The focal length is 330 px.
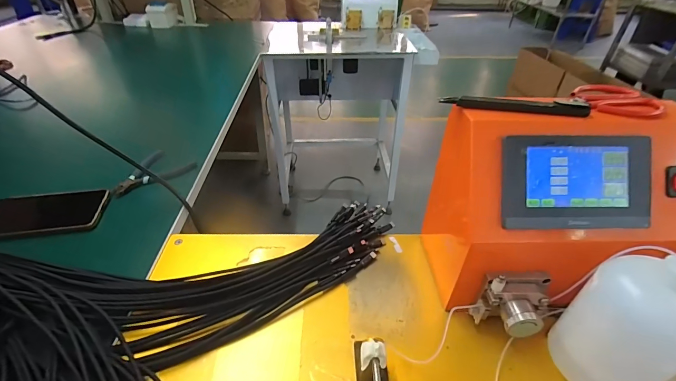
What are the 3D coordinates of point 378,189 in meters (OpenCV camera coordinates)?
(0.202, -0.004, 1.646)

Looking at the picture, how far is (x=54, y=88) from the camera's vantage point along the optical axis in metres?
1.376

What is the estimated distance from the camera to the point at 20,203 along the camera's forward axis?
49.7cm

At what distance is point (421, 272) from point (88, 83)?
5.551 feet

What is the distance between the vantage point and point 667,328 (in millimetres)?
245

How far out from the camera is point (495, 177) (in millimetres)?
304

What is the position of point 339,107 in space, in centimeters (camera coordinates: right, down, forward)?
(1.5, -68.3, 275.3)

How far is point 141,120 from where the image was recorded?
1.545 m

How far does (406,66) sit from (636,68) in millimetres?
1724

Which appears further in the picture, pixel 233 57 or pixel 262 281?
pixel 233 57

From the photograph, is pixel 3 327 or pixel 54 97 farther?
pixel 54 97

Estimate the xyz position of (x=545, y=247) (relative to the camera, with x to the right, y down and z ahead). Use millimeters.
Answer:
(194, 53, 311)

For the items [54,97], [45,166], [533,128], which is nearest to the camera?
[533,128]

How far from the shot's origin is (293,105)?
9.118 feet

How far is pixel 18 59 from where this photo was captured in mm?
1262

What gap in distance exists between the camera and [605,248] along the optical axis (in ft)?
1.000

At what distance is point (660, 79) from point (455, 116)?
2105 mm

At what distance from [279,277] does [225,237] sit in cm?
11.3

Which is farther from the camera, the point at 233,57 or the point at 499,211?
the point at 233,57

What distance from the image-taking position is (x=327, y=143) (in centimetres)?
181.7

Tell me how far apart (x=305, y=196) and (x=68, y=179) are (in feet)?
3.288

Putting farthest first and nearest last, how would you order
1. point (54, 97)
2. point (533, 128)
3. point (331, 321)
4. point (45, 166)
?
1. point (54, 97)
2. point (45, 166)
3. point (331, 321)
4. point (533, 128)

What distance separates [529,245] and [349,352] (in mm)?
202
